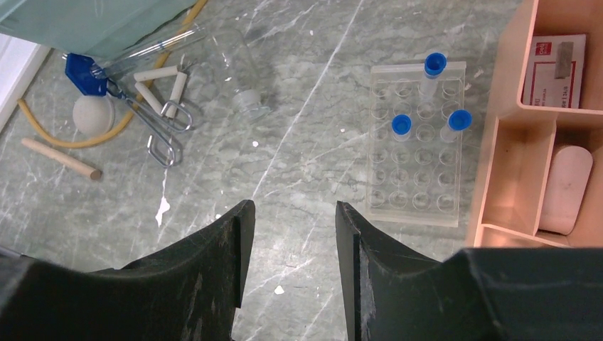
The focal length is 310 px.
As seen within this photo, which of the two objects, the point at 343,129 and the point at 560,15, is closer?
the point at 560,15

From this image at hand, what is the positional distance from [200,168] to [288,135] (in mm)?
117

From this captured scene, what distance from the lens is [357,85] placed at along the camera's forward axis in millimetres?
304

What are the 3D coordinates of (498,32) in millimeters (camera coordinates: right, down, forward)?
(166, -119, 265)

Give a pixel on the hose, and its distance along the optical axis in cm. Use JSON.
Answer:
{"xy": [43, 131], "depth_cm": 45.1}

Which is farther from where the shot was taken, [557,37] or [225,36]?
[225,36]

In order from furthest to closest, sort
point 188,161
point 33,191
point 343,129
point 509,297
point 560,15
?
point 33,191
point 188,161
point 343,129
point 560,15
point 509,297

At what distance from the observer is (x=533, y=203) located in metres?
0.212

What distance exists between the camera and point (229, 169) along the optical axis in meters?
0.351

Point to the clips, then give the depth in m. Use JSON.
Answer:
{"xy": [129, 101], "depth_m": 0.395}

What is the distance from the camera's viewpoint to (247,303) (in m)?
0.341

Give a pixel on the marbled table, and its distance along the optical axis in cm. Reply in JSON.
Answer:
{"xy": [306, 149], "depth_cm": 32.1}

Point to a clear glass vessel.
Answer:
(235,78)

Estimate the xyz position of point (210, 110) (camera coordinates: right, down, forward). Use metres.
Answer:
(-0.112, -0.068, 0.359)

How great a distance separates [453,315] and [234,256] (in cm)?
8.5

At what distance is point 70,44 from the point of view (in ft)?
1.128

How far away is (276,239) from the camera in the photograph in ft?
1.085

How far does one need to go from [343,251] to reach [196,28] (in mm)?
349

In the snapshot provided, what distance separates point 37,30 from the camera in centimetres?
30.4

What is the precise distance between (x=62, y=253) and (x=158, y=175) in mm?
210

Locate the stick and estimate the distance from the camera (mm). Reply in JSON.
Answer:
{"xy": [60, 158], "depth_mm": 424}

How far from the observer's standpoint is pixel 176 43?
37.2cm
